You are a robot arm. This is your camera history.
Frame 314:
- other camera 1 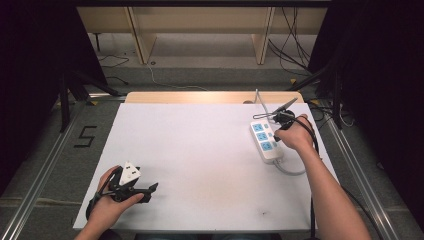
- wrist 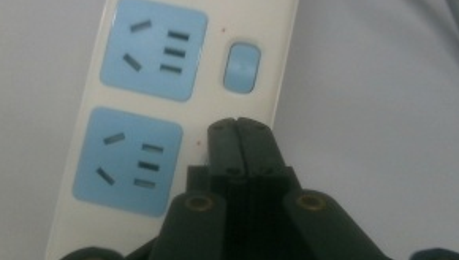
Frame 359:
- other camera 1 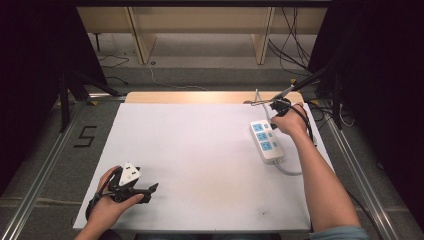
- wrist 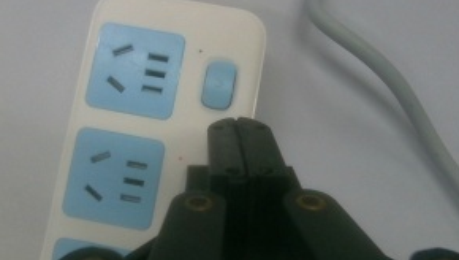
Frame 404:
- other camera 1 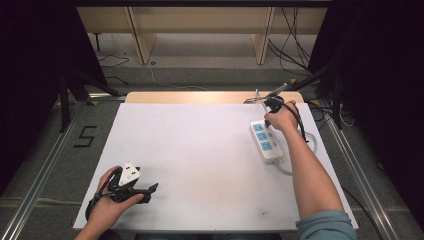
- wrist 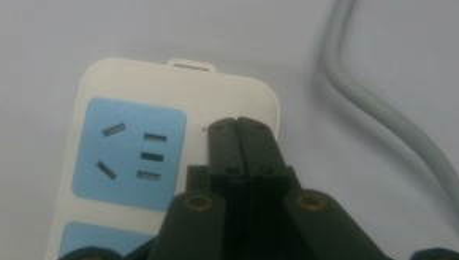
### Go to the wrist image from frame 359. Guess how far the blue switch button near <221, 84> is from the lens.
About 5.3 inches

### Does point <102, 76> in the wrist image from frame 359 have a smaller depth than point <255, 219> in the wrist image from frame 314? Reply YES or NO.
NO

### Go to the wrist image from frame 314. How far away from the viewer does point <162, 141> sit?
About 4.8 inches

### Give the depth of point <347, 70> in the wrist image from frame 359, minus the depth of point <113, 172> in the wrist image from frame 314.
1.9 inches

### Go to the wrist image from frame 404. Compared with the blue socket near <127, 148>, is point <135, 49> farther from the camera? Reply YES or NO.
YES

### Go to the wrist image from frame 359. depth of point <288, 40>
About 6.6 inches

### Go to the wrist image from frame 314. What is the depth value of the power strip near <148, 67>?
About 4.9 inches

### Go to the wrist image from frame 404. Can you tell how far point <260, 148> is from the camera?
About 3.4 inches

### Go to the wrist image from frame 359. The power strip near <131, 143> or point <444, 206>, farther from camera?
Point <444, 206>

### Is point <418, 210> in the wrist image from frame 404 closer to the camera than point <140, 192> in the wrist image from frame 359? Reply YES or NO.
NO

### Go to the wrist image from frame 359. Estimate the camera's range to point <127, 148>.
About 5.1 inches

